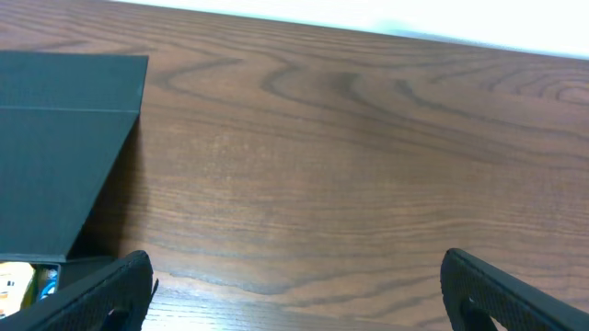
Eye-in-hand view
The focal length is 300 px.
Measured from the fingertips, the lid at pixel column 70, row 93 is 40.2 cm away.
